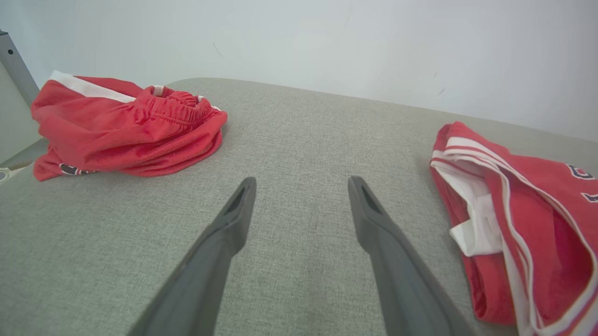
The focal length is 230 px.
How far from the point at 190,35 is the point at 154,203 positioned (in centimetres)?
54.3

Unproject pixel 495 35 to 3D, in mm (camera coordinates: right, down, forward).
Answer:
(434, -318, 475)

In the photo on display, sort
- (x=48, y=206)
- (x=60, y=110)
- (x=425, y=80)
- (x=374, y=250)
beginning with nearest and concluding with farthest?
(x=374, y=250), (x=48, y=206), (x=60, y=110), (x=425, y=80)

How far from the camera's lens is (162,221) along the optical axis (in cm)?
18.1

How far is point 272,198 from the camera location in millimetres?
204

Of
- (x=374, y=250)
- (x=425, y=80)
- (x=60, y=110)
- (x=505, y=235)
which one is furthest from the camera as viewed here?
(x=425, y=80)

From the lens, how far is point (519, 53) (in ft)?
1.596

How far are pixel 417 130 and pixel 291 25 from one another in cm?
39.3

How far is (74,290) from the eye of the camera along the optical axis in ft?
0.472

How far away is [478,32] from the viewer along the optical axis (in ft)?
1.564

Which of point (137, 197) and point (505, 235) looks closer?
point (505, 235)

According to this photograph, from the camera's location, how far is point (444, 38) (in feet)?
1.619

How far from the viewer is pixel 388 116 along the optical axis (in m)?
0.353

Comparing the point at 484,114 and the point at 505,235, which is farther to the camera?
the point at 484,114

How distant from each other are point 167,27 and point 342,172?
0.617 m

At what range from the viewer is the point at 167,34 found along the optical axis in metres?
0.557

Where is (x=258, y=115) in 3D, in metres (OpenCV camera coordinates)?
(-0.057, -0.088, 0.314)

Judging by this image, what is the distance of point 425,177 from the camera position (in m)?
0.239

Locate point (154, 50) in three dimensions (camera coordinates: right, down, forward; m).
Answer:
(-0.386, -0.340, 0.584)

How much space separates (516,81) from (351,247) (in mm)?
661

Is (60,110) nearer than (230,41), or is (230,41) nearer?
(60,110)

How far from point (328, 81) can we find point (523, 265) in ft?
1.757

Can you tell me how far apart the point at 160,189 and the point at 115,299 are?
0.092m
